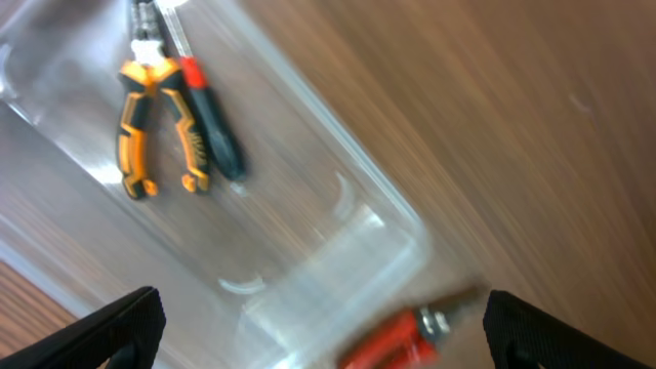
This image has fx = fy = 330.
forward reach from the jaw tips to the screwdriver at (221, 141) (meters):
0.170
the screwdriver at (221, 141) lateral offset from jaws (meters):
0.079 left
forward gripper travel left to the container at (277, 256) (meters):
0.169
left or right from the jaws to the container at (277, 256):
left
